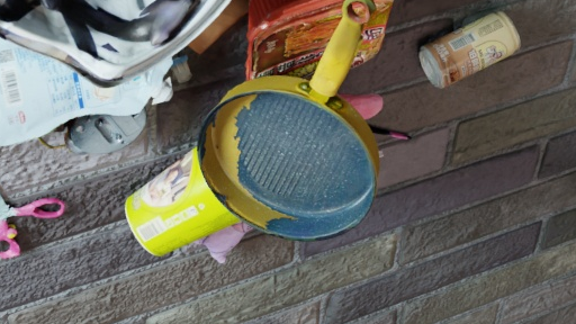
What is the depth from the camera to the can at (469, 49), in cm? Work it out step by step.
Edges: (423, 71), (515, 27)
Actual size across the line of sight ≈ 12.7 cm
Size in pixels = sqrt((515 - 423)^2 + (71 - 27)^2) = 102 px
Focal length ≈ 1030 px
Depth = focal length * actual size / size in pixels = 1030 * 12.7 / 102 = 128.2 cm
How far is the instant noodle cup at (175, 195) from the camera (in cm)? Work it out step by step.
Edges: (134, 237), (212, 190)
Actual size across the line of sight ≈ 10.6 cm
Size in pixels = sqrt((212 - 134)^2 + (237 - 190)^2) = 91 px
Depth = focal length * actual size / size in pixels = 1030 * 10.6 / 91 = 120.0 cm
